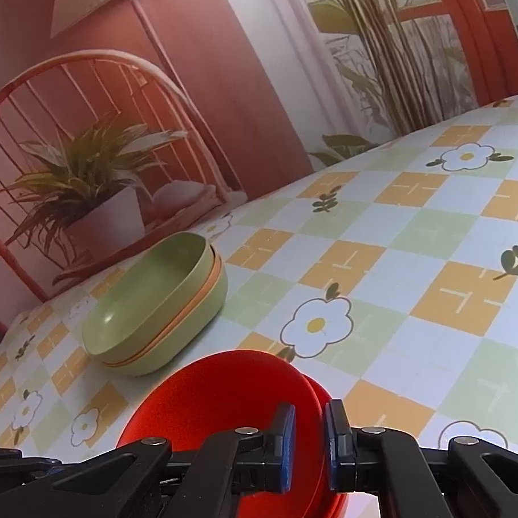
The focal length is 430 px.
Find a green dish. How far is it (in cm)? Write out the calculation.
Location: (199, 317)
Endpoints: (125, 375), (227, 287)
Apparent size = sqrt((227 - 125)^2 + (375 - 287)^2) = 135 px
Actual size: about 11.6 cm
Depth = focal length * actual size / apparent size = 430 * 11.6 / 135 = 36.9 cm
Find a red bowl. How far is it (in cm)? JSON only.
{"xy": [228, 389], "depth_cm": 19.5}
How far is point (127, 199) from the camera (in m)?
0.612
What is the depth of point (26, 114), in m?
0.464
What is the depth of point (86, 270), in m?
0.671
